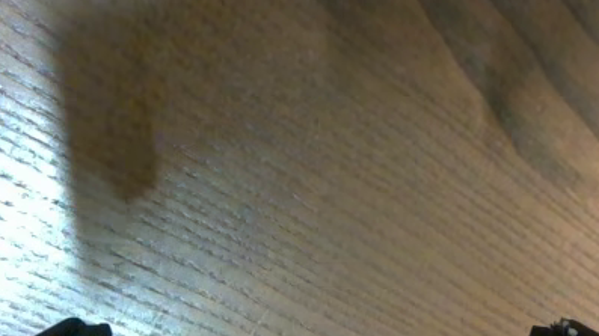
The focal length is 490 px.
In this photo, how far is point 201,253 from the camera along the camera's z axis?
0.129 m

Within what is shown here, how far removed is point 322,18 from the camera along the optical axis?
0.383 ft

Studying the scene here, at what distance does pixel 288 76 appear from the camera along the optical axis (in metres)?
0.119

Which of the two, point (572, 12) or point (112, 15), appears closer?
point (112, 15)

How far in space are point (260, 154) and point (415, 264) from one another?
0.191ft

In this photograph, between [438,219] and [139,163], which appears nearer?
[139,163]

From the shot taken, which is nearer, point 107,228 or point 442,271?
point 107,228

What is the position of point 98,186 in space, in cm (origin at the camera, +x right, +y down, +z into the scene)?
(-4.8, 0.4, 11.8)

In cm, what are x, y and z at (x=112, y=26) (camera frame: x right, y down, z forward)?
(-4.0, -3.1, 10.8)

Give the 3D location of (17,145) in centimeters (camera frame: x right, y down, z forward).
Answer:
(-6.3, -0.5, 11.2)

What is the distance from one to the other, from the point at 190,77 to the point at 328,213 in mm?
50

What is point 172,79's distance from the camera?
0.375ft

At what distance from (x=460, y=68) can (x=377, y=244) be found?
5.3 cm

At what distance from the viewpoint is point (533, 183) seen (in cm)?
14.4

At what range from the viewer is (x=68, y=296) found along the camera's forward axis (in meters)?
0.126

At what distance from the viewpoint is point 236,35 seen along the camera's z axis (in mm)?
114

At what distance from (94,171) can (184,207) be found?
0.074 feet

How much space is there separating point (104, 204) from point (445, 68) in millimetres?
92

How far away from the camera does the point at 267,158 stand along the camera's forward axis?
0.125 metres

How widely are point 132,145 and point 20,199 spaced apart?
2.8 centimetres

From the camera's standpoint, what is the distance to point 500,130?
5.34 inches
